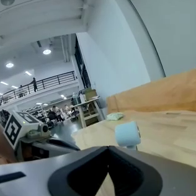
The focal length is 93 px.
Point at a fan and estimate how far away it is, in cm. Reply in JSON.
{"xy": [128, 133], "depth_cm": 21.0}
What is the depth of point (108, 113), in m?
1.899
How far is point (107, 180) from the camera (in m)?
0.257
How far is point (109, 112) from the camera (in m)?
1.855
